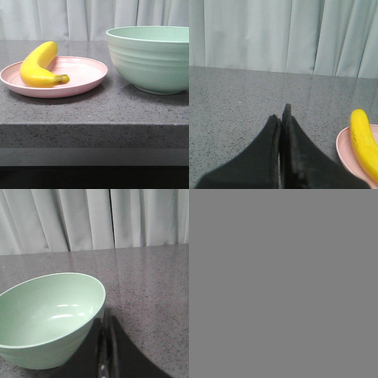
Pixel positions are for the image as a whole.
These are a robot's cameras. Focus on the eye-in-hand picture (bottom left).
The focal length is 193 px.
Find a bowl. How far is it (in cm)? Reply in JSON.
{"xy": [36, 315], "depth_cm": 39.3}
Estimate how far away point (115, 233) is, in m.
0.762
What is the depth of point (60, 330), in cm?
37.8
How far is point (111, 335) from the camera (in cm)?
9.1
